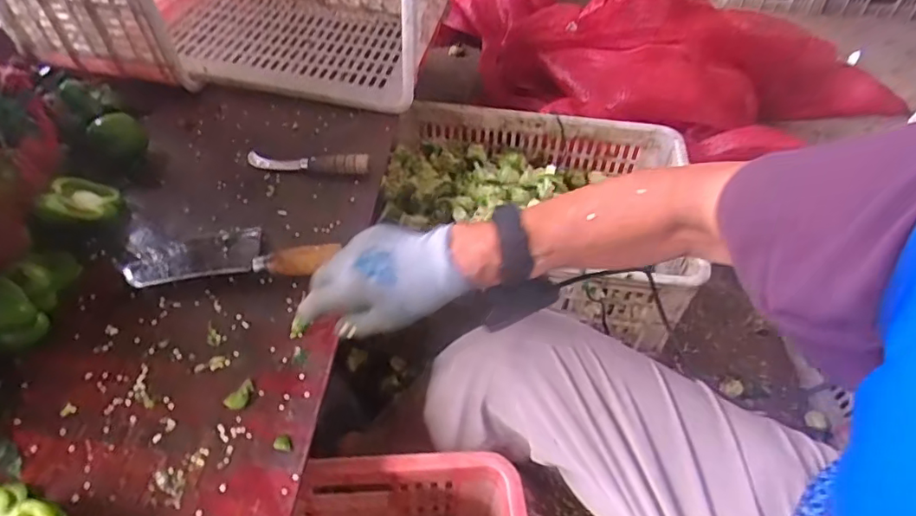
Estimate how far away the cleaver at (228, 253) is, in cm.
64.0
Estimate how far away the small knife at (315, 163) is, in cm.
74.3
